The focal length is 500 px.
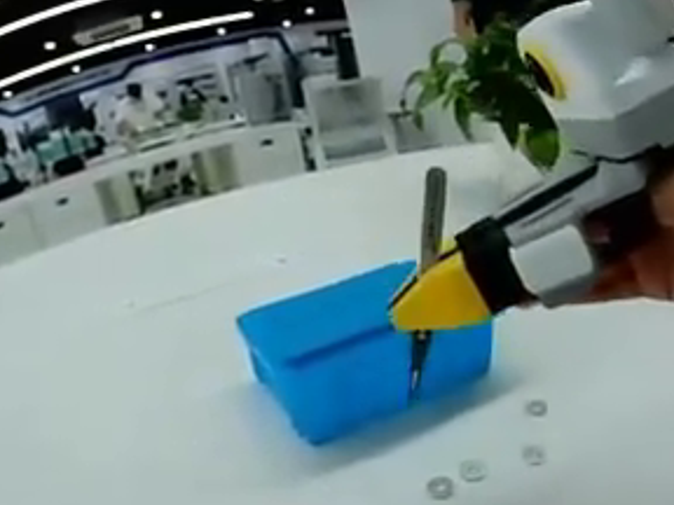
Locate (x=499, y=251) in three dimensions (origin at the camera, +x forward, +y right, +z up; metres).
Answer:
(0.197, 0.067, 0.003)

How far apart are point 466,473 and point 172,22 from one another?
18.749ft

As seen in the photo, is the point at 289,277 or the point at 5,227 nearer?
the point at 289,277

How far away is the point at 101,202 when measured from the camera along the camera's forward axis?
8.249ft

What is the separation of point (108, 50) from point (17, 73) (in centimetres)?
104.0

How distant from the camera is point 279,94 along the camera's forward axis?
3399 millimetres

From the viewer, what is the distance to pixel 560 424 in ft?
0.948

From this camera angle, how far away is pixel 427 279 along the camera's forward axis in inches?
8.37

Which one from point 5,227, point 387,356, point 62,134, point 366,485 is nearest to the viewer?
point 366,485

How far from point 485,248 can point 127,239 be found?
81.5 cm

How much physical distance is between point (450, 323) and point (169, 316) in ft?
1.270

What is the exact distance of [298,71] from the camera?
535.8 cm

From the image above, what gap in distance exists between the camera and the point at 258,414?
0.334 meters

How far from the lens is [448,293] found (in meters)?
0.206

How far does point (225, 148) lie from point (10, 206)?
1.269 metres

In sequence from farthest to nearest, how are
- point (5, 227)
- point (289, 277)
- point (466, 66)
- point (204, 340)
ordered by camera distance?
point (5, 227), point (466, 66), point (289, 277), point (204, 340)

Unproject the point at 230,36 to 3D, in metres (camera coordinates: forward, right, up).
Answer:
(5.192, -1.055, 2.514)

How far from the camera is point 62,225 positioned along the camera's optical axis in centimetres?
237.6

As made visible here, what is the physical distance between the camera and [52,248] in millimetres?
956

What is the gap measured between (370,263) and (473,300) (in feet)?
1.243

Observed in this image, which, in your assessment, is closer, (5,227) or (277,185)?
(277,185)

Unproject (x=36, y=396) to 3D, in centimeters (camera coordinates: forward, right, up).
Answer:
(38.9, -28.2, -12.9)

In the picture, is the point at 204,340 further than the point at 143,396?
Yes
